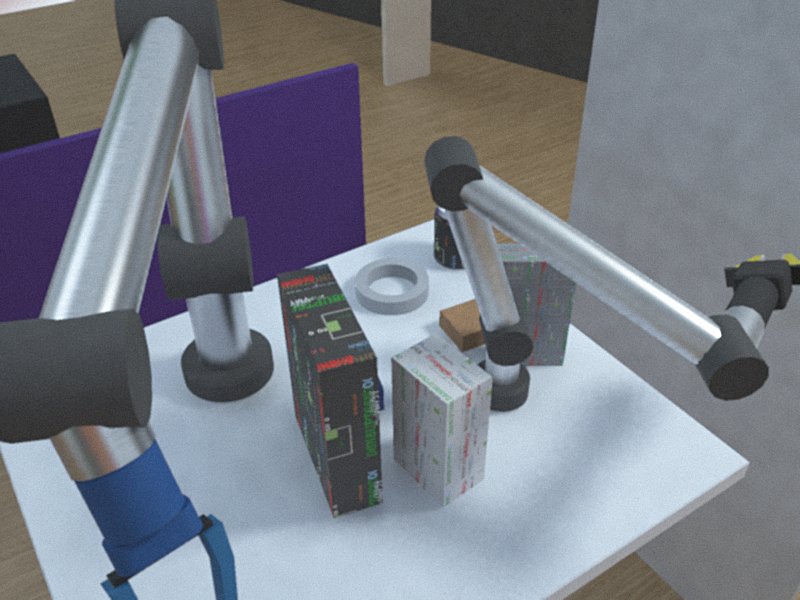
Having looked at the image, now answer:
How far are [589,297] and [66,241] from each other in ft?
3.830

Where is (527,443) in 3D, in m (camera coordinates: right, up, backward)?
(0.153, -0.173, -0.967)

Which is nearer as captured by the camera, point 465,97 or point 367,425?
point 367,425

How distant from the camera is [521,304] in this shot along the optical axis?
100.8 centimetres

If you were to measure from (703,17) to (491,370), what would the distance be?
0.622m

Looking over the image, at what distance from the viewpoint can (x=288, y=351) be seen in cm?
92.2

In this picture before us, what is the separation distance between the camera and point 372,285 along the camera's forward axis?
1.217 metres

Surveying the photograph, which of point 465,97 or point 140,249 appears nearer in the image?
point 140,249

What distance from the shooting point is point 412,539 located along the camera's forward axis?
86.3 centimetres

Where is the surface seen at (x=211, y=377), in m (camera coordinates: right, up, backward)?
(-0.237, -0.098, -1.013)

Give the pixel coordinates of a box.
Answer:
(440,417)

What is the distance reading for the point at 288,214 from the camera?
1507 millimetres

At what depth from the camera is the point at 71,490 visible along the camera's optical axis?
920 millimetres

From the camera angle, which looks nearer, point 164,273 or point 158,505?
point 158,505

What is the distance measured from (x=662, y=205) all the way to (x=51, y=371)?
1081 mm

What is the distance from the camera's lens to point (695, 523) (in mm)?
1587

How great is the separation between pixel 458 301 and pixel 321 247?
19.23 inches

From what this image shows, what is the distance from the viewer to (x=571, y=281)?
985 millimetres
